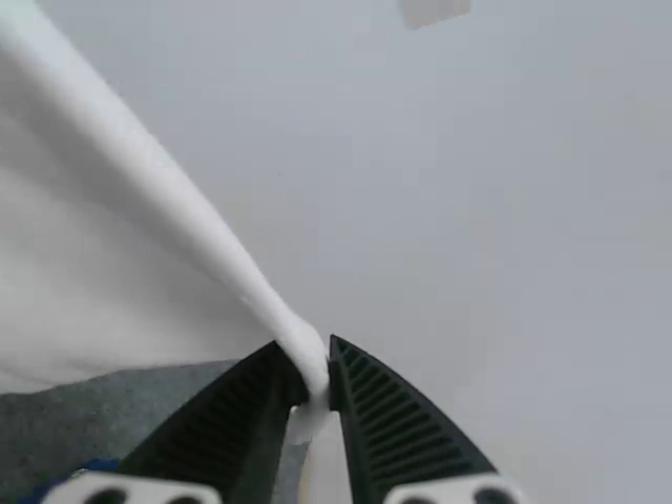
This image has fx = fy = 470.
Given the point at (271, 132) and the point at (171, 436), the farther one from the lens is the point at (271, 132).
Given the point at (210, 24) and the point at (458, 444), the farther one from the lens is the point at (210, 24).
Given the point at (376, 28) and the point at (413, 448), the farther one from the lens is the point at (376, 28).
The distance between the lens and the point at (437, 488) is 0.074 m.
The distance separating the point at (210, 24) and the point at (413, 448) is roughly 0.417 m.
